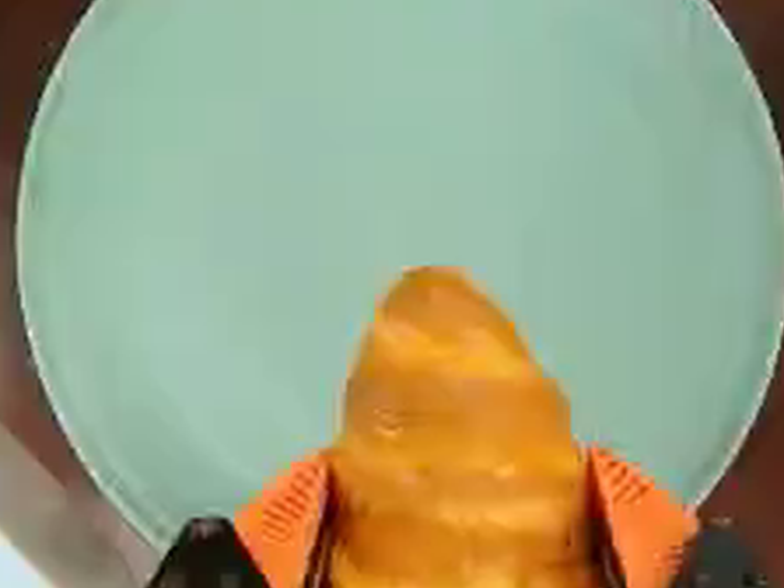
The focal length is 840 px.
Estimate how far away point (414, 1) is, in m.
0.269
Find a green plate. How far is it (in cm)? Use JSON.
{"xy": [379, 61], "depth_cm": 27.5}
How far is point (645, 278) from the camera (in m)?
0.273
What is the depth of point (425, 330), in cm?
17.1
